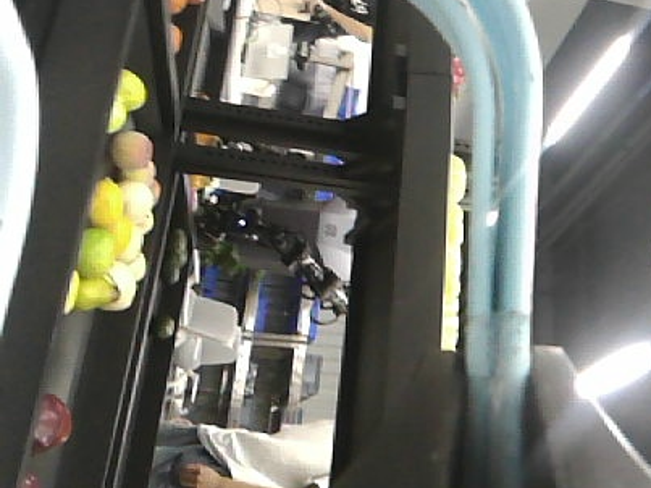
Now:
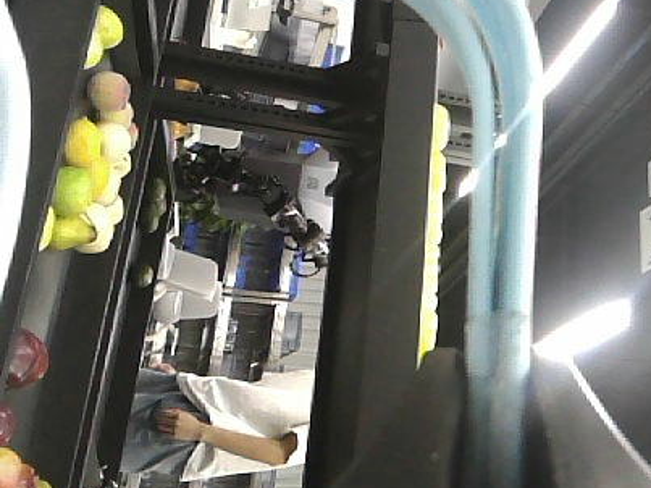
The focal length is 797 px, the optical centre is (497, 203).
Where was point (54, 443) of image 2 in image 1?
out of view
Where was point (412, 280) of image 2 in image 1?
[432, 333]
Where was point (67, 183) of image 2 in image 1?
[91, 245]
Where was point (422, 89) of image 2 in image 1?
[437, 139]
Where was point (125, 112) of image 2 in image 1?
[147, 170]
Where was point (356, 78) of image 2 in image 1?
[372, 129]
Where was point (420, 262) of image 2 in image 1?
[439, 309]
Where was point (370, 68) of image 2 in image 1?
[387, 119]
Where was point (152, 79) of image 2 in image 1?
[173, 135]
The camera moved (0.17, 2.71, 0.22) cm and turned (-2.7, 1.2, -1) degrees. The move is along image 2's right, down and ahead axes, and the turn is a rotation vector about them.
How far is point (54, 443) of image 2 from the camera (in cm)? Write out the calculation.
Match in image 1: out of view, so can't triangulate
Depth ~ 145.5 cm
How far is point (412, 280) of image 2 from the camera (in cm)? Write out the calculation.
Match in image 1: (432, 333)
Lens distortion: small
Without the rotation = (432, 333) rotated by (2.7, -1.2, 1) degrees = (414, 294)
Shift in y = 294 - 280 = 14 px
Pixels from centre = 294 - 203 = 91 px
Depth = (focal length * move down - pixels from centre * move ahead) / shift = (797 * 2.71 - 91 * 0.22) / 14 = (2159.87 - 20.02) / 14 = 2139.85 / 14 = 152.8 cm
